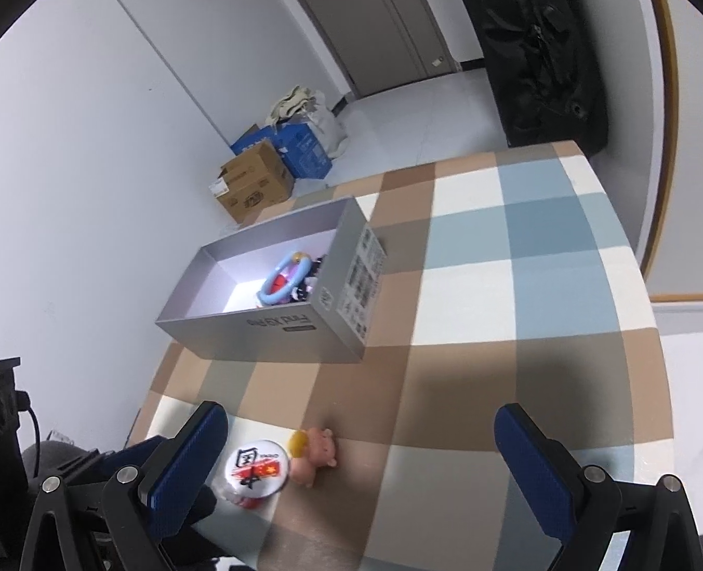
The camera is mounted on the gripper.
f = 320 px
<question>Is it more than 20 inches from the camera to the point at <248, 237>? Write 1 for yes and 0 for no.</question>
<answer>0</answer>
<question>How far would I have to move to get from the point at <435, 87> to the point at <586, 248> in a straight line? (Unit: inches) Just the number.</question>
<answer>83.9</answer>
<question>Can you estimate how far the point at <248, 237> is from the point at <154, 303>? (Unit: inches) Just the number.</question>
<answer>36.0</answer>
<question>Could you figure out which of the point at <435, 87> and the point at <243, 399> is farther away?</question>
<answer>point at <435, 87></answer>
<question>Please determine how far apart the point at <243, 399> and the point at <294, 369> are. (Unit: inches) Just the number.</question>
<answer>2.0</answer>
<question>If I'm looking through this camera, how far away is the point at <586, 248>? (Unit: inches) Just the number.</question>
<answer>6.6</answer>
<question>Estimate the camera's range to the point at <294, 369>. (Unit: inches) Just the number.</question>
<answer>8.7</answer>
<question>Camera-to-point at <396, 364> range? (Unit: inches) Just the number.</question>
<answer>7.3</answer>
